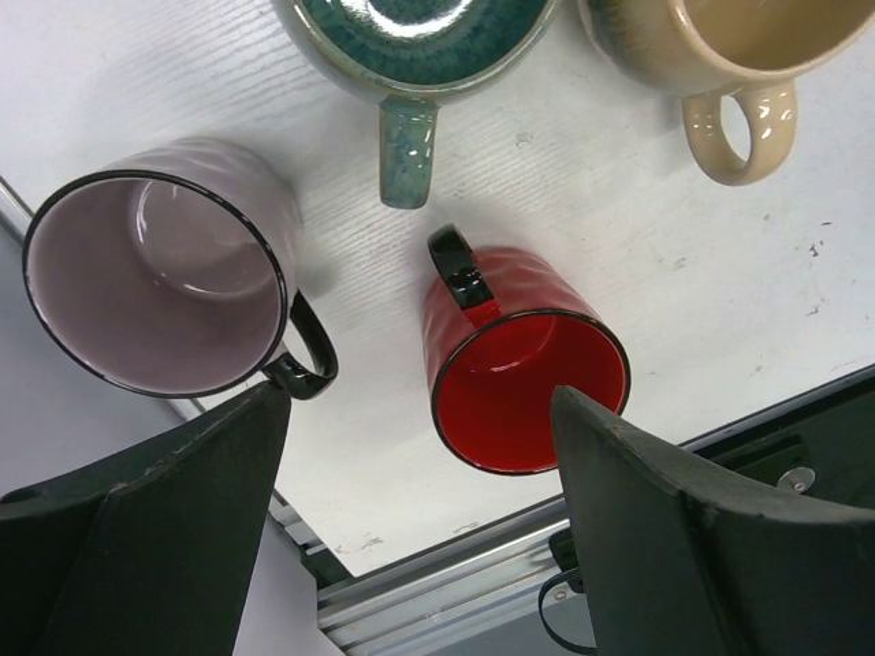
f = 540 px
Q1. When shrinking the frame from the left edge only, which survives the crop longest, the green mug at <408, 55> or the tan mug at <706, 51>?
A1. the tan mug

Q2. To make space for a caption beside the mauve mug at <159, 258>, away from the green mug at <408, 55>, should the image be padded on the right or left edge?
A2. left

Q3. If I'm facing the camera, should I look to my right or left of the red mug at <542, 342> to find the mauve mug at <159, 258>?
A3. right

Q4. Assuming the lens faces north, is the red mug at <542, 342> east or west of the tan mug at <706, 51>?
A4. west

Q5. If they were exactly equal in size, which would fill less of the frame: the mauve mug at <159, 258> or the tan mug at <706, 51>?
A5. the mauve mug

